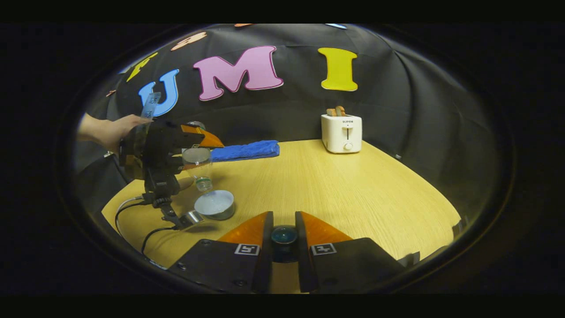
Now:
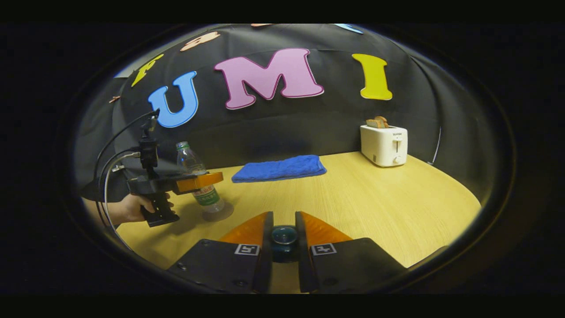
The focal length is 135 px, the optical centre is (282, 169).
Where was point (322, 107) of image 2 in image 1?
[283, 97]
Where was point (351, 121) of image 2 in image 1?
[313, 111]
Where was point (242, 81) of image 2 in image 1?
[214, 77]
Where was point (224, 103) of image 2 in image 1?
[198, 95]
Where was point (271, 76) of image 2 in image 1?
[237, 72]
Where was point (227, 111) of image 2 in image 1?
[200, 102]
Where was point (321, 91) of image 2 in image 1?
[280, 83]
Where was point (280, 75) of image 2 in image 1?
[245, 71]
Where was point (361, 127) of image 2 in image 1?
[321, 116]
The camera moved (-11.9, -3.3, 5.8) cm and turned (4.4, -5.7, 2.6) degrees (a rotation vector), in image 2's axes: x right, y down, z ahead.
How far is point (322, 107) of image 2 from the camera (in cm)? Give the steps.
Match in image 1: (283, 97)
Lens distortion: too large to triangulate
Depth by eye: about 43.4 cm
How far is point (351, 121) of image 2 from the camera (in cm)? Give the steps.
Match in image 1: (313, 111)
Lens distortion: too large to triangulate
Depth by eye: about 46.3 cm
